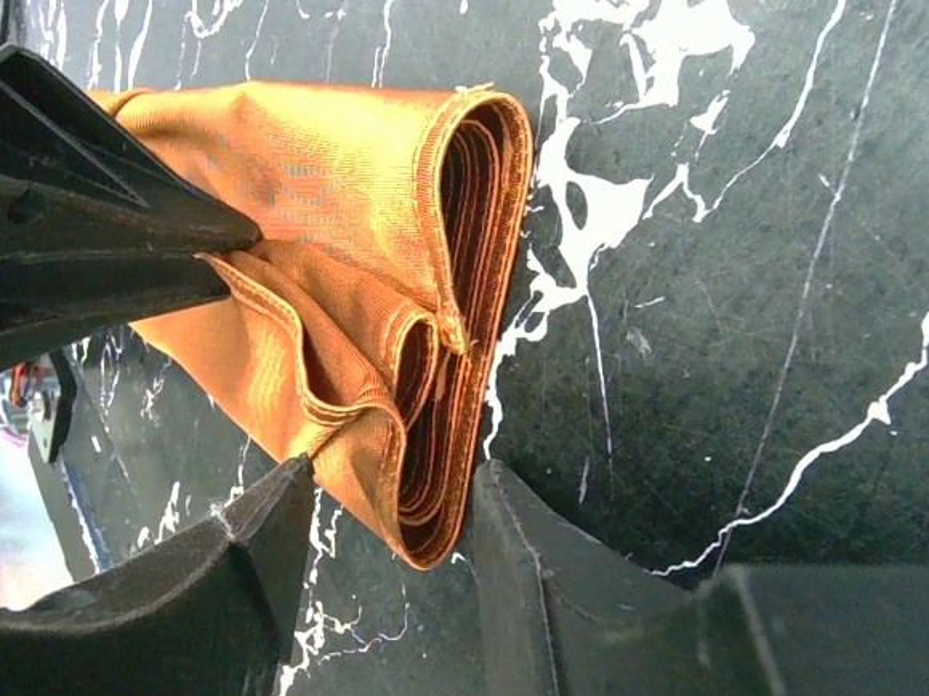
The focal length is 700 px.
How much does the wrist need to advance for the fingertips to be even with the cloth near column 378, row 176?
approximately 4.9 centimetres
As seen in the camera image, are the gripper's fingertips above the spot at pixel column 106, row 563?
yes
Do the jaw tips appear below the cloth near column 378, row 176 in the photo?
yes
